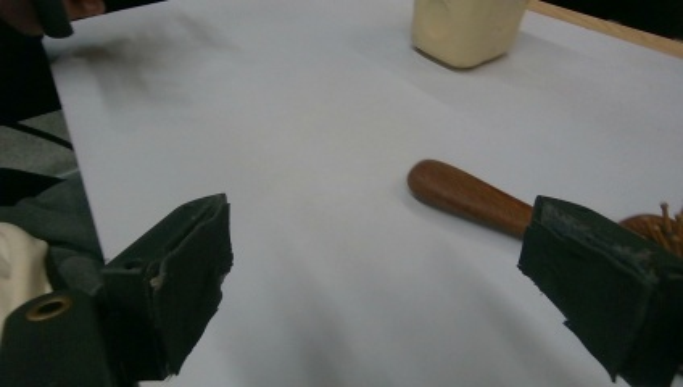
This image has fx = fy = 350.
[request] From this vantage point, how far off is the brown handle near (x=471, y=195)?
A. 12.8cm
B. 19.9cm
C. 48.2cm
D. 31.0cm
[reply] B.
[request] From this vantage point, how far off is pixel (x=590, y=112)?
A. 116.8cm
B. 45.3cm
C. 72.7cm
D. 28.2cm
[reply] D.
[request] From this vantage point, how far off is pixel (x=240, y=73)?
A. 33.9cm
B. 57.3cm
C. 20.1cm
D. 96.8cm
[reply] A.
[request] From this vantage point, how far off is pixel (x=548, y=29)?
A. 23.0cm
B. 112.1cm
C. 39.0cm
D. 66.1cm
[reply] C.
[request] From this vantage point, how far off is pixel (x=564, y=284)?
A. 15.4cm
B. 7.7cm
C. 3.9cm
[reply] B.
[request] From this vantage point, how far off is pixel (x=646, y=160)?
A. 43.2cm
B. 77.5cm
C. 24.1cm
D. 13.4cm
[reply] C.
